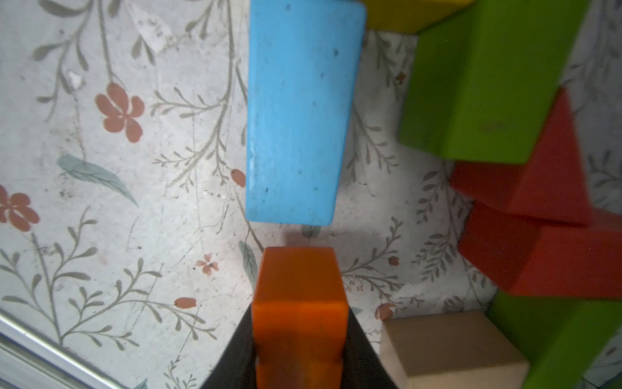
(1) What's the depth of the small orange block at (300, 303) in this frame? [mm] Roughly is fine. Digits only.
Solution: 68
(2) Pixel (103, 68) — depth? [mm] Roughly is fine. Digits only.
Solution: 77
(3) How far from the camera would you say pixel (353, 343) is? [mm] Roughly is fine. Digits only.
Solution: 69
